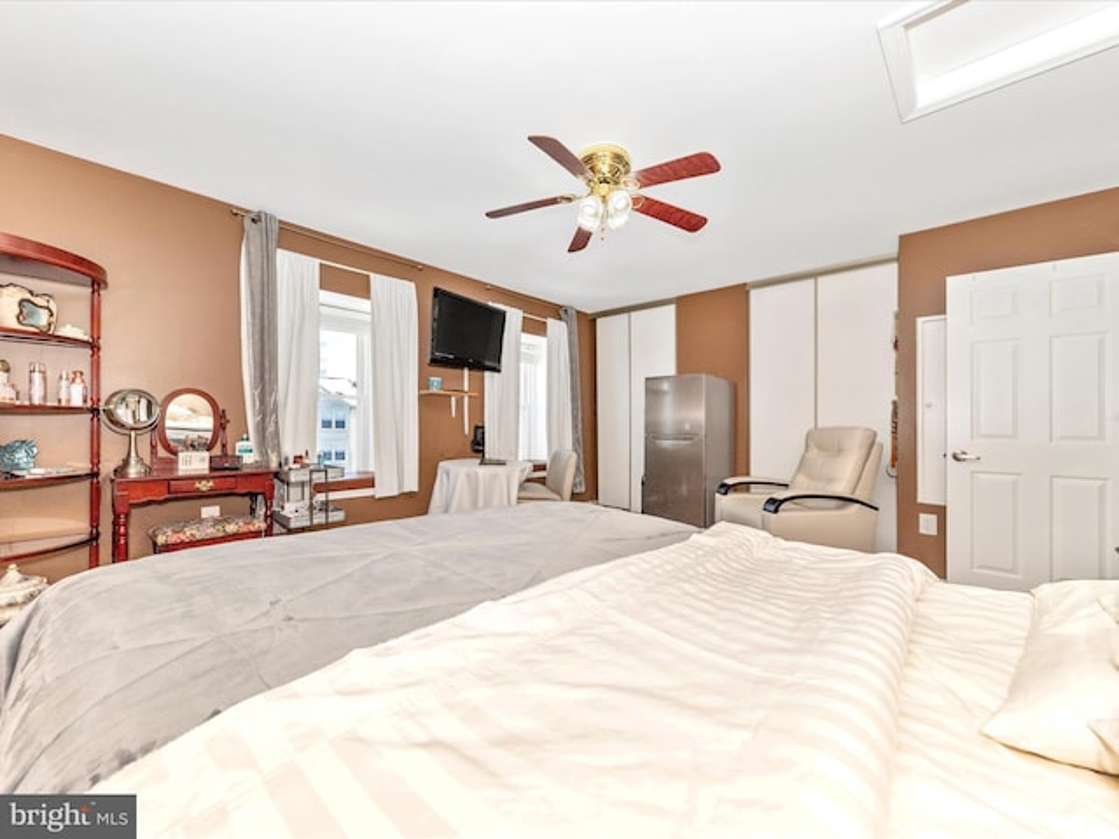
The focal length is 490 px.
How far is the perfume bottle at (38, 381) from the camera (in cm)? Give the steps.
Edges: (37, 361), (37, 405)
Actual size ≈ 20.9 cm
Apparent size = 405 - 361 = 44 px
Depth = focal length · actual size / apparent size = 490 · 20.9 / 44 = 232.8 cm
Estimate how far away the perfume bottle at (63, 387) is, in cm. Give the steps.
Edges: (64, 369), (63, 406)
Actual size ≈ 18.2 cm
Apparent size = √((64 - 63)² + (406 - 369)²) = 37 px
Depth = focal length · actual size / apparent size = 490 · 18.2 / 37 = 241.0 cm
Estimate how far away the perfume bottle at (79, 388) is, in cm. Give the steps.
Edges: (79, 370), (78, 407)
Actual size ≈ 18.8 cm
Apparent size = √((79 - 78)² + (407 - 370)²) = 37 px
Depth = focal length · actual size / apparent size = 490 · 18.8 / 37 = 249.0 cm
